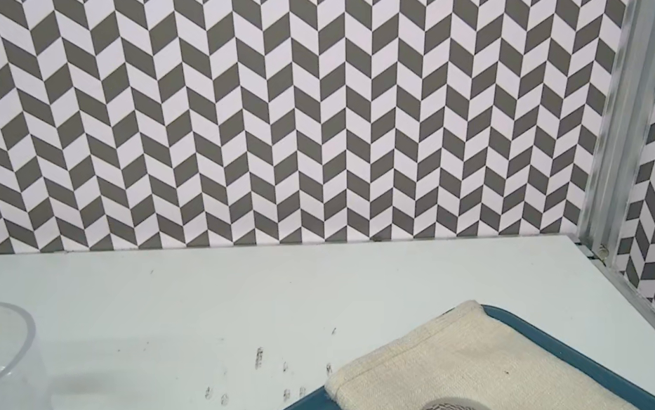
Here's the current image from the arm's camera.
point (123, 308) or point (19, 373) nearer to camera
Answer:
point (19, 373)
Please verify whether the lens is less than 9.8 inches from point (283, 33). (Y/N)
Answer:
N
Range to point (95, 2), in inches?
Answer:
17.2 inches
